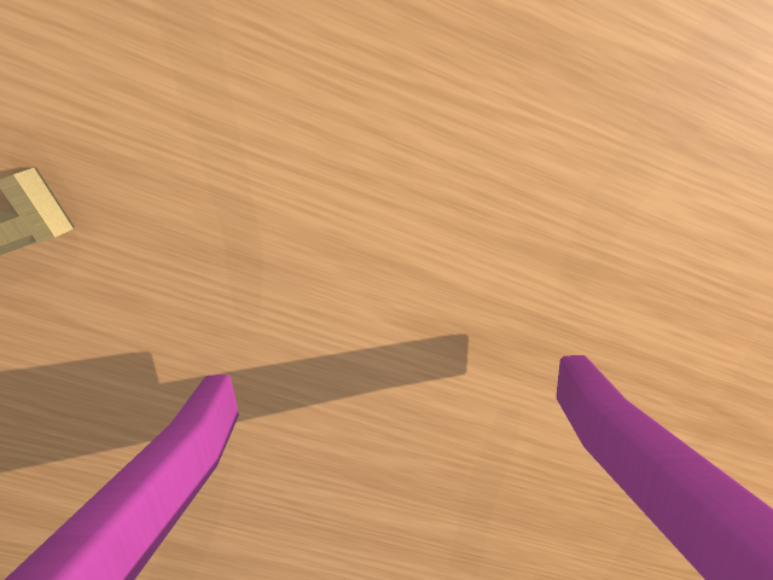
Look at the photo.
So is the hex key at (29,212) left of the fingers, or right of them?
Left
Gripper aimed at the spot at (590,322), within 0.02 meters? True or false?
False
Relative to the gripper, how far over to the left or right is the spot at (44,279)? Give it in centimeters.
9.5 centimeters left
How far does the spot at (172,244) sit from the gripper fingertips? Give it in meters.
About 0.069 meters
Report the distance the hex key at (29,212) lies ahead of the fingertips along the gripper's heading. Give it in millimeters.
About 10 millimeters
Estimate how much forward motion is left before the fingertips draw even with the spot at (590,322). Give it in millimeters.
About 20 millimeters
